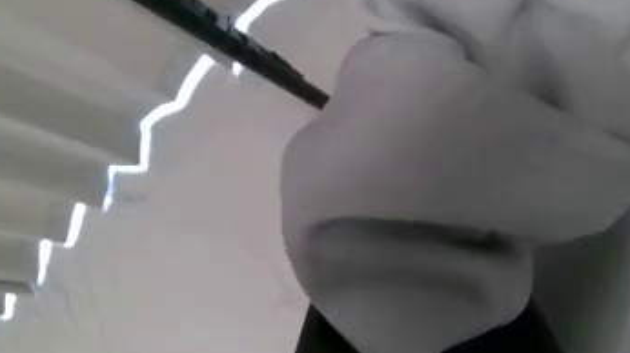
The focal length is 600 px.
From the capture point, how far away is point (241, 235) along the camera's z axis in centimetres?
135.9

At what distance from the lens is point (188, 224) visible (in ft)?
4.780

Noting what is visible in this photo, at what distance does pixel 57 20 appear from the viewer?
1.251 meters

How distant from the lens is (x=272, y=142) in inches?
53.78

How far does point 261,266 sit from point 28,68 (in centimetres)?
65.9

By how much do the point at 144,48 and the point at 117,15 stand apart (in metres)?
0.116

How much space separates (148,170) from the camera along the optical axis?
5.167 ft

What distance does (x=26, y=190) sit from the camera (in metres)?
1.507

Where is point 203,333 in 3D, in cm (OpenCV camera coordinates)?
(-25.1, 35.7, 135.1)

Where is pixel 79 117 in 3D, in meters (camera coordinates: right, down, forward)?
(-0.562, -0.141, 1.453)

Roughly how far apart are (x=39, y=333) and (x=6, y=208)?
0.376 metres

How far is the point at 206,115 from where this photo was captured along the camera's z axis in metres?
1.503

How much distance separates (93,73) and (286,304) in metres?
0.692

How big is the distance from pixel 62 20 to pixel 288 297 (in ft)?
2.430

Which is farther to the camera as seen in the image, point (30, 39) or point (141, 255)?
point (141, 255)

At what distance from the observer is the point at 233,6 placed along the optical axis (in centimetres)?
145.5

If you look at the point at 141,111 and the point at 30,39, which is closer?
the point at 30,39

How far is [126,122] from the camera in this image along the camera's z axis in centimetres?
155.0

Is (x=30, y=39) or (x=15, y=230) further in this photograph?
(x=15, y=230)

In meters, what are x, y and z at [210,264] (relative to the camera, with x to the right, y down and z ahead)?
(-0.240, 0.205, 1.386)

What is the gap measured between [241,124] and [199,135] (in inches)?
5.05
